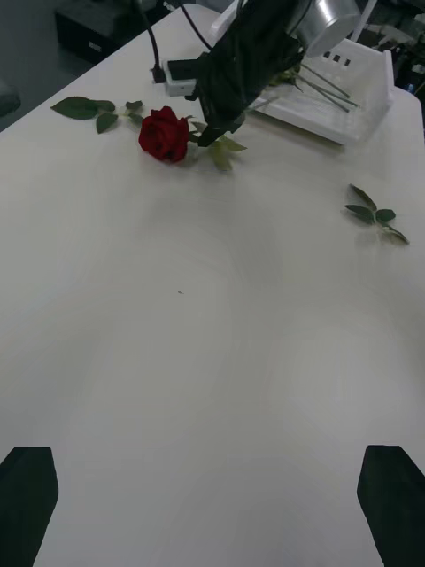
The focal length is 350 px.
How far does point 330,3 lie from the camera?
1.267 feet

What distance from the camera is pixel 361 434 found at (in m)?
0.388

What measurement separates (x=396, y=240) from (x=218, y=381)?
417 millimetres

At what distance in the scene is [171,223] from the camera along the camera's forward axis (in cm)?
49.9

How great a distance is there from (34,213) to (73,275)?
111 mm

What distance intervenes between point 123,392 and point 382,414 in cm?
30.1

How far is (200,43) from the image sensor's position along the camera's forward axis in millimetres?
848

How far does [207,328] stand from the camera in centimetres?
41.9

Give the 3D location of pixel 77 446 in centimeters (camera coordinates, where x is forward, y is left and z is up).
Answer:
(32.1, 12.4, -15.2)

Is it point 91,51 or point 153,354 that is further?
point 91,51

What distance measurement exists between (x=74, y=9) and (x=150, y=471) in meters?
2.606

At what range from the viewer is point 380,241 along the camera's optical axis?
22.96 inches

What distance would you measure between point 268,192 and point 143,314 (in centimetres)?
31.3

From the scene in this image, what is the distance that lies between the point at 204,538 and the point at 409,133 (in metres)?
0.934

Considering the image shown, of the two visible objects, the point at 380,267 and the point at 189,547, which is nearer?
the point at 189,547

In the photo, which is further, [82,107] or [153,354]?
[82,107]

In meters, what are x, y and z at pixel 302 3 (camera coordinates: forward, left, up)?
(0.385, -0.103, 0.314)

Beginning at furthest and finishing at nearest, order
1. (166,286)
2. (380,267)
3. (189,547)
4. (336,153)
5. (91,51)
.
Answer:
1. (91,51)
2. (336,153)
3. (380,267)
4. (166,286)
5. (189,547)

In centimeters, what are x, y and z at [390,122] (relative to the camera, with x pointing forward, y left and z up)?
(84.1, -43.9, 39.5)

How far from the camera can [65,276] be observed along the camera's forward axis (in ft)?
1.361

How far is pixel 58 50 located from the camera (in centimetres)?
210.8

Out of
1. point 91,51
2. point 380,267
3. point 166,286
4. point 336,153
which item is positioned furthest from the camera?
point 91,51

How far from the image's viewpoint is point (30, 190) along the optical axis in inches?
18.72
